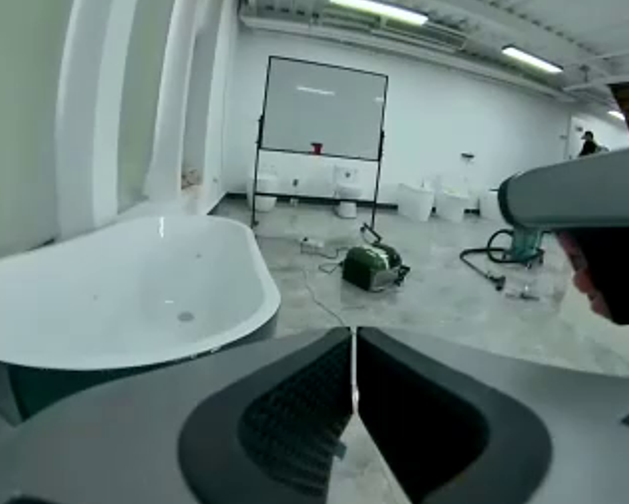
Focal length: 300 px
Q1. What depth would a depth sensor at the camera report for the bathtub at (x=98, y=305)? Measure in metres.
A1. 1.01m

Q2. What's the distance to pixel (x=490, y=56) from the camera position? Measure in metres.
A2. 3.66m

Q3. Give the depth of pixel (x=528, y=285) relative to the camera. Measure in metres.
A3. 2.21m

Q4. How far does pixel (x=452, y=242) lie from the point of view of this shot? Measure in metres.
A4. 3.41m

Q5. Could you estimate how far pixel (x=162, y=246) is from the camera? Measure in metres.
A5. 1.38m

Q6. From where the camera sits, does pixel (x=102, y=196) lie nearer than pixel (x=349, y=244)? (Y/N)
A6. Y

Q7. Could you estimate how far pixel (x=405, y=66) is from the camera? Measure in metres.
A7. 3.84m

